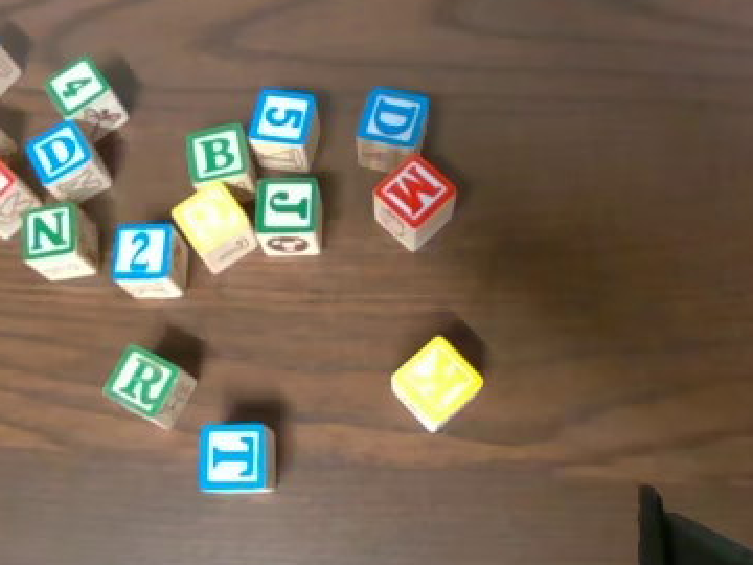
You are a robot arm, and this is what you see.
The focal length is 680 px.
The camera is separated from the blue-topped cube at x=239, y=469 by 30.8 centimeters.
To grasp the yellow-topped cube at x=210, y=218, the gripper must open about 3.0 centimeters.
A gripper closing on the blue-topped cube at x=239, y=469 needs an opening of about 3.5 centimeters.
